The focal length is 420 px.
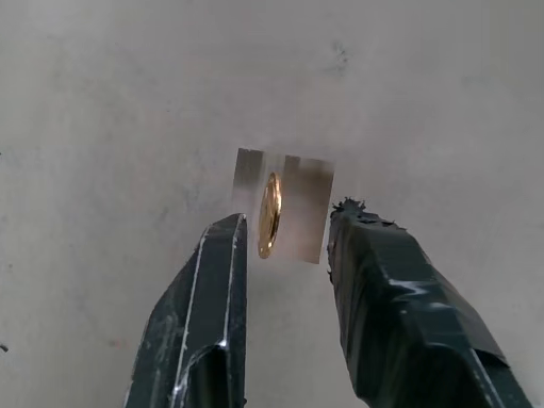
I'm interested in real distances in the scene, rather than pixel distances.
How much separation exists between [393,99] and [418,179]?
0.081 ft

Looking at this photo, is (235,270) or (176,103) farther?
(176,103)

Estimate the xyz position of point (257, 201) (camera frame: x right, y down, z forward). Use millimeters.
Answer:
(-5, -1, 130)

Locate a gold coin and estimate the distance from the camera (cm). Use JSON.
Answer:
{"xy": [269, 215], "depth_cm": 12.1}

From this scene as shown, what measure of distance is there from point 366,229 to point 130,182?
0.09 m

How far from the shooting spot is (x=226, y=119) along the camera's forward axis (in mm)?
133

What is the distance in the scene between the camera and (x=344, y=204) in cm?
12.0

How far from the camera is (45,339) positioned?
0.477 ft

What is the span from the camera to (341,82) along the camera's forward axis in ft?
0.41

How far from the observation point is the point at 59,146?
0.471 feet

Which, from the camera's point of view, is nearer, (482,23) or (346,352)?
(346,352)

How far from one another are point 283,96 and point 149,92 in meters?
0.05

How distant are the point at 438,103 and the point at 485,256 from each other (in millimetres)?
45

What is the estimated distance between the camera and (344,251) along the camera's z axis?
0.09m

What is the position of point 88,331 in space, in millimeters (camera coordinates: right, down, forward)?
(-64, 45, 142)

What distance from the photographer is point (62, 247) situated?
14.3 centimetres

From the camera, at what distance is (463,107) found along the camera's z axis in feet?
0.40

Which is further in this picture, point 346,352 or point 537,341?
point 537,341

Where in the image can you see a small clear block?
(307, 208)
